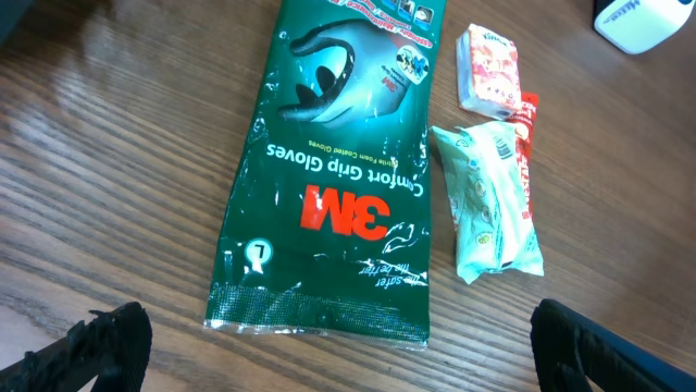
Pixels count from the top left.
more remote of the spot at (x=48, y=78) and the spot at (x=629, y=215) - The spot at (x=629, y=215).
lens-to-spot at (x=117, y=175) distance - 19.9 centimeters.
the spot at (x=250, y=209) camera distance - 21.1 centimeters.
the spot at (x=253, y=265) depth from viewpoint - 20.4 centimeters.
